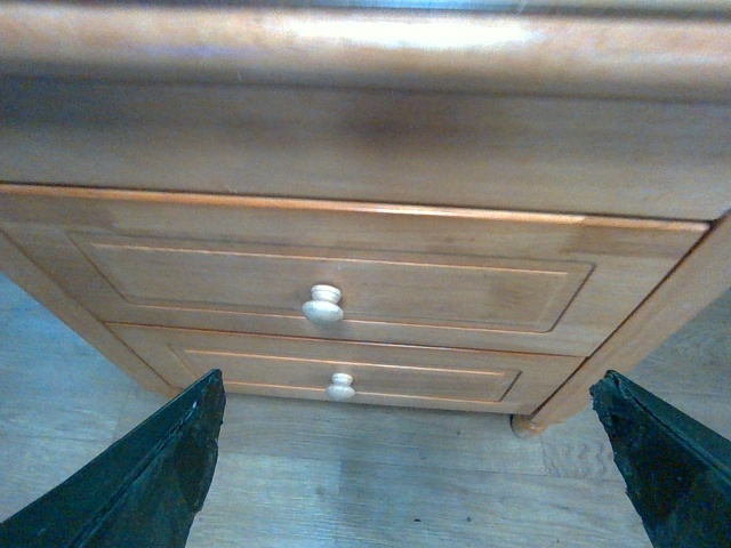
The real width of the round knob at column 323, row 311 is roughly 1.8 centimetres.
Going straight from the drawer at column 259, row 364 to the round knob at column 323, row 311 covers 16.0 centimetres.
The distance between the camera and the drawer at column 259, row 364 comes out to 39.0 centimetres.
